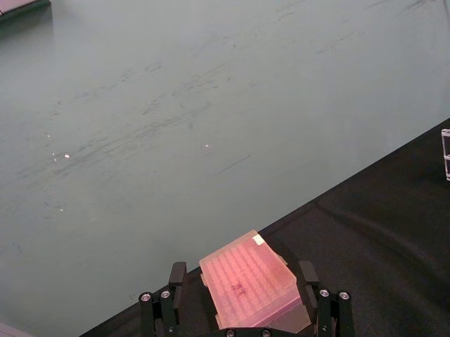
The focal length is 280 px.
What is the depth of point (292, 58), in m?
0.753
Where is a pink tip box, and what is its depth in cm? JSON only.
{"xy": [252, 286], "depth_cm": 26.6}
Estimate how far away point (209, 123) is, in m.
0.722
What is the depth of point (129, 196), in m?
0.694
